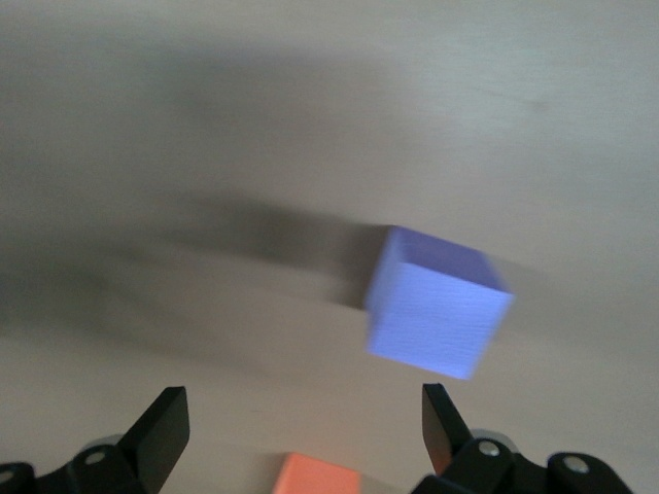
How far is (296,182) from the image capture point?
0.26m

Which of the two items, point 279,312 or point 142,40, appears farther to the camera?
point 279,312

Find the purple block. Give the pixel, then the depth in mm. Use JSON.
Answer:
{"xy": [438, 310], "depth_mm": 214}

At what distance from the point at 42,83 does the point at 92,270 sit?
0.422 ft

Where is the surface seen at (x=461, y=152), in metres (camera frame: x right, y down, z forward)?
(0.078, -0.058, 0.240)

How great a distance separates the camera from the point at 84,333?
1.053 ft

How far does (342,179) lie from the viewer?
25.2 cm

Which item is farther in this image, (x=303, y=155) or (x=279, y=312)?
(x=279, y=312)

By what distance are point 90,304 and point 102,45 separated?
18.7 cm

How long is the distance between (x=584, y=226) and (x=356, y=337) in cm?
16.9

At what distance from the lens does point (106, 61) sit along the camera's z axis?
0.24m

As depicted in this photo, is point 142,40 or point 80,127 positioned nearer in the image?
point 142,40

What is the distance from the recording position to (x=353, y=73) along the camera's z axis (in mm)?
227

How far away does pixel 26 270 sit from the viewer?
300 millimetres

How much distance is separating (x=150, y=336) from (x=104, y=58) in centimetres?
20.0

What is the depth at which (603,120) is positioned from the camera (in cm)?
22.6

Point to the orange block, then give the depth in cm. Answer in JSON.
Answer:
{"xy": [320, 477], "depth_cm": 34.0}

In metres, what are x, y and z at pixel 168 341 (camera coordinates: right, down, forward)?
(-0.130, 0.074, 0.316)

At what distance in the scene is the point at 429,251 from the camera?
0.767 feet
